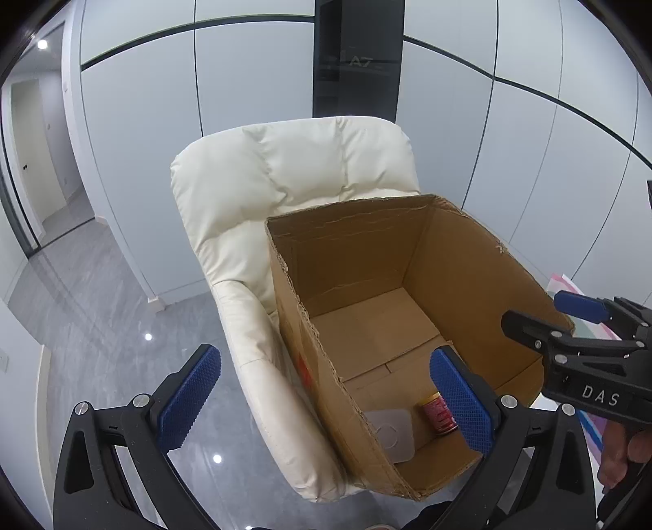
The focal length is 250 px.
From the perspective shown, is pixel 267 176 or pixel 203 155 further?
pixel 267 176

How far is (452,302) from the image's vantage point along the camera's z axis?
0.396 m

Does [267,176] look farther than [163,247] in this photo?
No

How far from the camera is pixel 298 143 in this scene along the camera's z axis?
43.6 cm

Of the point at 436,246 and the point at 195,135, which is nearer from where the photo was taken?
the point at 436,246

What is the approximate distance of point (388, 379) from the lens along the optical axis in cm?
37.0

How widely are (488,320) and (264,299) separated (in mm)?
365

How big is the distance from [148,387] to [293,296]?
3.020ft

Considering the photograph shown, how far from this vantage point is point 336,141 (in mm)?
469

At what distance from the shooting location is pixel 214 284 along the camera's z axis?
0.377 m

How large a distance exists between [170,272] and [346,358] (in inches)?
34.26

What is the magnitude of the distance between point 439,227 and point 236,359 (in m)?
0.361

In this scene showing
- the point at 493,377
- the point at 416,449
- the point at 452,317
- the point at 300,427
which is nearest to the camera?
the point at 300,427

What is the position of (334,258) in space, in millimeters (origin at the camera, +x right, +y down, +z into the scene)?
(17, -28, 382)

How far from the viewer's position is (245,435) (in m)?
0.645

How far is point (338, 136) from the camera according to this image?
1.537 feet

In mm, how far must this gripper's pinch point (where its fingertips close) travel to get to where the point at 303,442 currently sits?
157

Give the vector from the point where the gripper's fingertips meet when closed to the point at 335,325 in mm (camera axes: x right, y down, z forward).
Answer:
(22, 52, 312)

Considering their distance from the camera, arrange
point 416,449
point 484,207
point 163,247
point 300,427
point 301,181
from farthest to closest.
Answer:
point 484,207 > point 163,247 > point 301,181 > point 416,449 > point 300,427

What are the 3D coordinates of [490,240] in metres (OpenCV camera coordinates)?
(0.233, -0.051, 0.293)

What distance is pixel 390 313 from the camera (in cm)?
46.7

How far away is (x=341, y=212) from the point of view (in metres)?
0.326

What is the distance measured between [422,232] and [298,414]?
1.153 feet

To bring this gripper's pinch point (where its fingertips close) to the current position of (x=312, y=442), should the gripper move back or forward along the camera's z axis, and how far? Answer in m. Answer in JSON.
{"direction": "forward", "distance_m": 0.089}

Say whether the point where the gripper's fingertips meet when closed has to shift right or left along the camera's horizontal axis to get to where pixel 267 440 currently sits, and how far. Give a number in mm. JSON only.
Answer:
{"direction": "left", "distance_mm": 57}

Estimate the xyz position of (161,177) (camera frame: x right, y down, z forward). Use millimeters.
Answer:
(-542, -334, 663)

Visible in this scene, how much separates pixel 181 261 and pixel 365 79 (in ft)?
3.489
